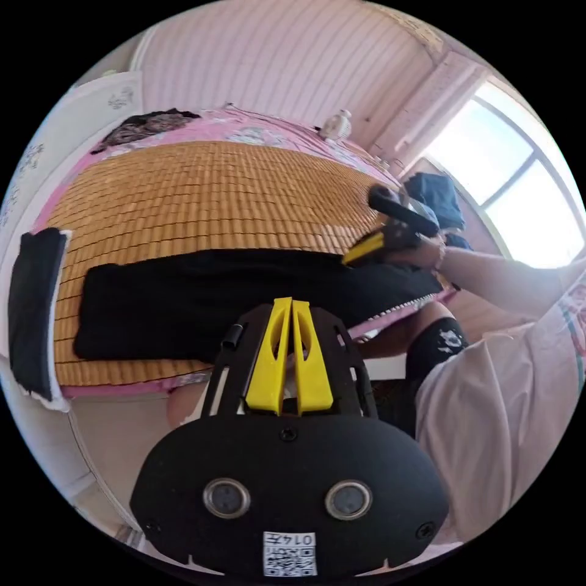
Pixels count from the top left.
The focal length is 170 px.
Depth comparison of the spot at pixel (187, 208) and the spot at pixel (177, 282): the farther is the spot at pixel (187, 208).
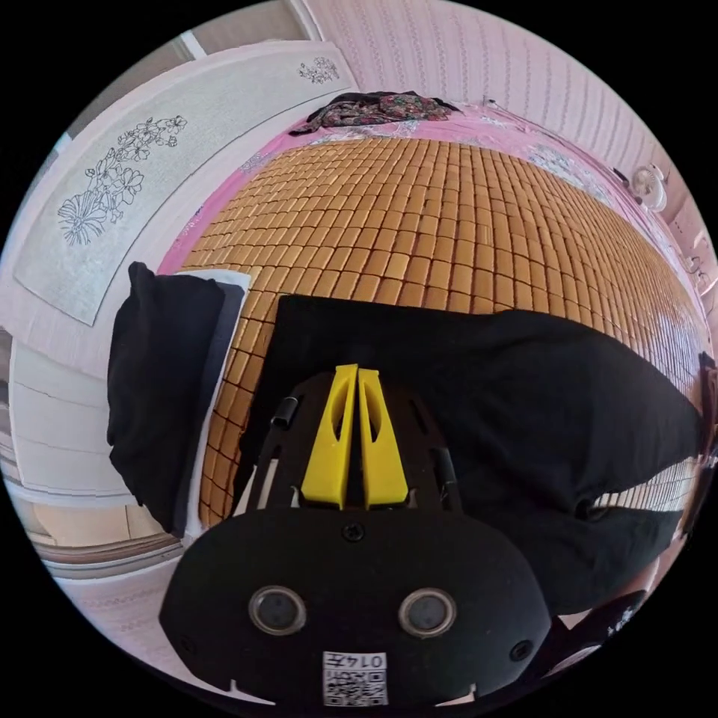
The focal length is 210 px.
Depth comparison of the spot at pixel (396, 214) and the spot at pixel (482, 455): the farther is the spot at pixel (396, 214).
